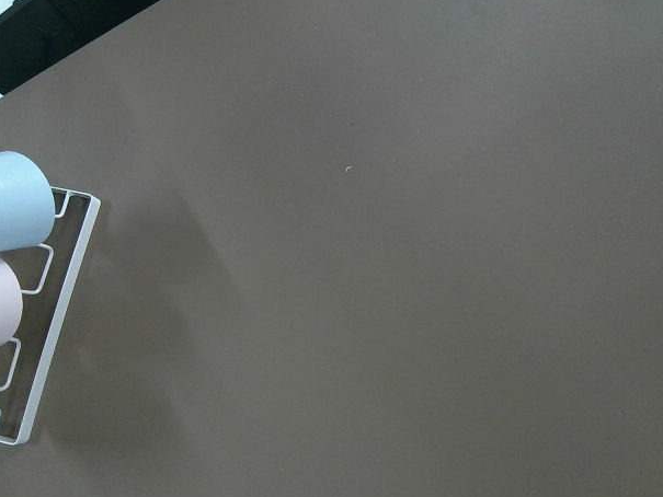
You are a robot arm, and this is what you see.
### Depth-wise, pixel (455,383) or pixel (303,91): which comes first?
pixel (455,383)

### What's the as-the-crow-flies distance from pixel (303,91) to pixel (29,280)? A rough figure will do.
307 mm

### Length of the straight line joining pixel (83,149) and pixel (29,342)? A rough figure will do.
189 mm

